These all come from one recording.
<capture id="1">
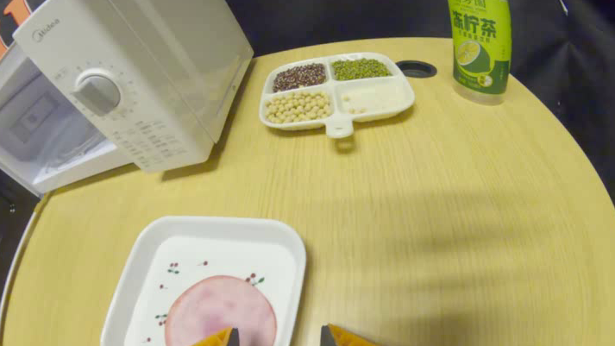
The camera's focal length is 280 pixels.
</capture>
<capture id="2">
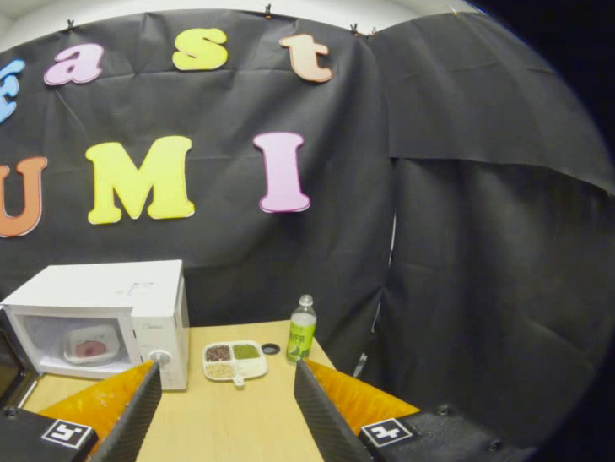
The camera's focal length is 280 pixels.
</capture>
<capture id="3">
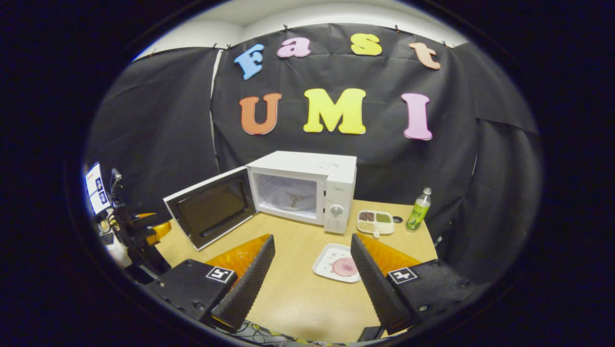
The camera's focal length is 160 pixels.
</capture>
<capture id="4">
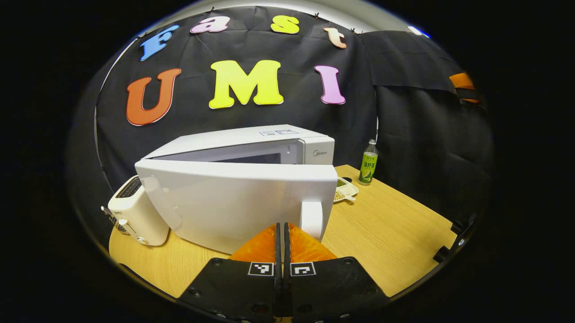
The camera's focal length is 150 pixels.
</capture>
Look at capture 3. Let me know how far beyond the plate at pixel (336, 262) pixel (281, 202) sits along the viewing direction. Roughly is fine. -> About 0.28 m.
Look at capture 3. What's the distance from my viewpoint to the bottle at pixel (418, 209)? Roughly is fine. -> About 0.45 m.
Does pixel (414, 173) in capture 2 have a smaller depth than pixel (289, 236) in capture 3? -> No.
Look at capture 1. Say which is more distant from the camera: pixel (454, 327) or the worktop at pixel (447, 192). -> The worktop at pixel (447, 192).
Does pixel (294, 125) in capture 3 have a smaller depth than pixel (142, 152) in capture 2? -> No.
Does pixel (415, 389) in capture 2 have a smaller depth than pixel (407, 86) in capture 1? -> No.
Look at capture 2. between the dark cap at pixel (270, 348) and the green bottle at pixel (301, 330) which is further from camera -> The dark cap.
